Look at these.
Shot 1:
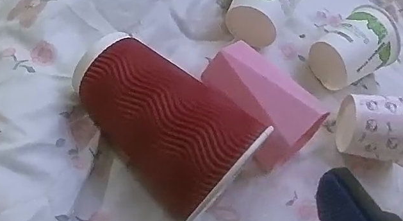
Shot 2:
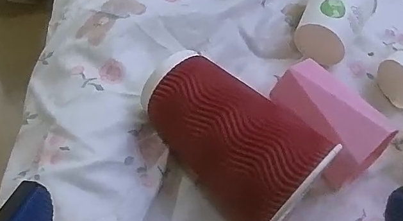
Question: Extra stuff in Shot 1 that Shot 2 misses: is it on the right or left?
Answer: right

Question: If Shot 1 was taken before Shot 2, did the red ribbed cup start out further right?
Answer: no

